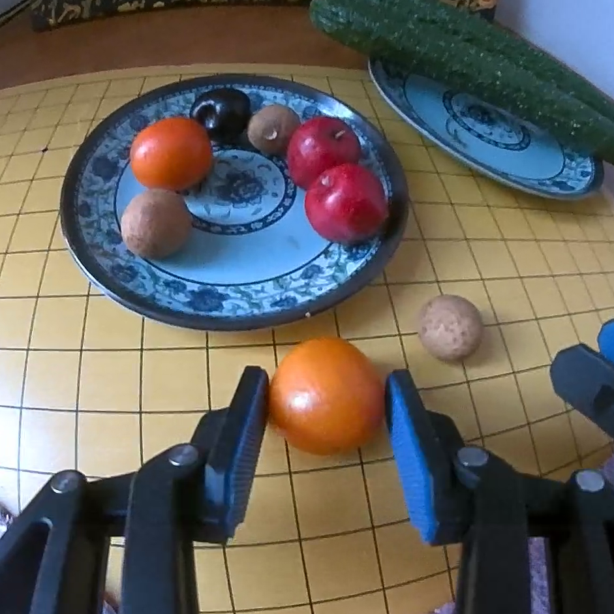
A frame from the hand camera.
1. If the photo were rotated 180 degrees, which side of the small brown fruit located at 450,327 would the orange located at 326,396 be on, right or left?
Right
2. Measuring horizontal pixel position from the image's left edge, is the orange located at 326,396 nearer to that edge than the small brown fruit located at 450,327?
Yes
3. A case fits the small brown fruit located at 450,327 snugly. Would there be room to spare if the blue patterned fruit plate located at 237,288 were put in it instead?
No
